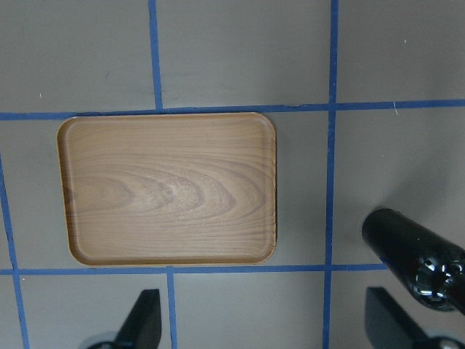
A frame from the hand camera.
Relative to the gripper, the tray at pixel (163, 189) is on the left.
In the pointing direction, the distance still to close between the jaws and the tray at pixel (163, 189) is 338 millimetres.
